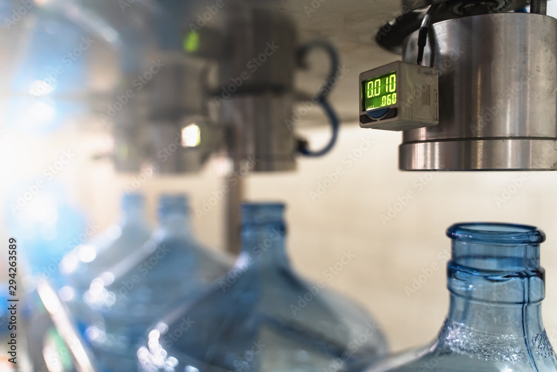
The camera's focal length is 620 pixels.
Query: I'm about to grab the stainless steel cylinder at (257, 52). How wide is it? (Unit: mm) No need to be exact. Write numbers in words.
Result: One hundred millimetres.
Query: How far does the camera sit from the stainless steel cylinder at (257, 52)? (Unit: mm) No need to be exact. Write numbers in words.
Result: Seven hundred twenty-eight millimetres.
